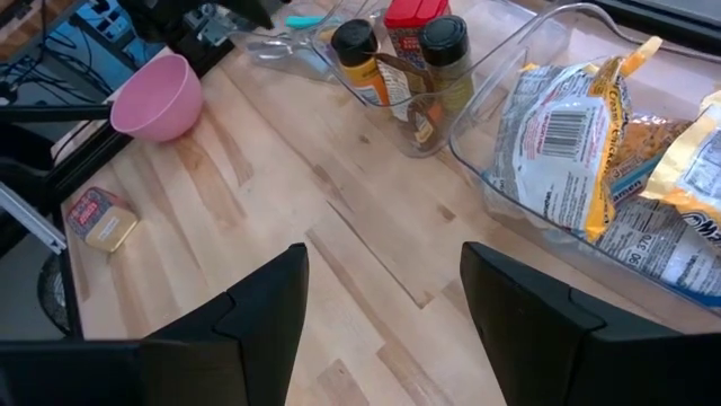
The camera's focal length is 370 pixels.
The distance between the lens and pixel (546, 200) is 10 inches.
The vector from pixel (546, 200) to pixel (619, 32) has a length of 10 inches.
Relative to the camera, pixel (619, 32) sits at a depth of 15 inches.
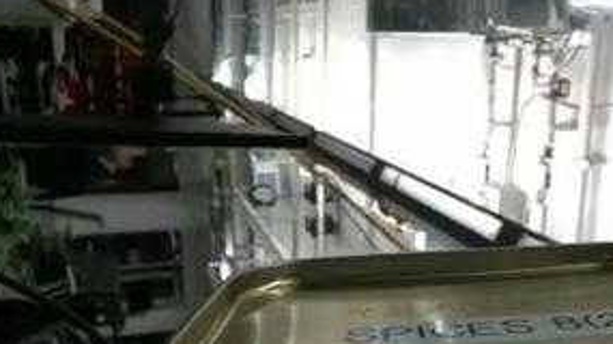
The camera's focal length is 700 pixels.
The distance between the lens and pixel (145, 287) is 217 inches.
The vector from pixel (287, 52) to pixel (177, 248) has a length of 72 inches.
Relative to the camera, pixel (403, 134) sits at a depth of 163 inches.
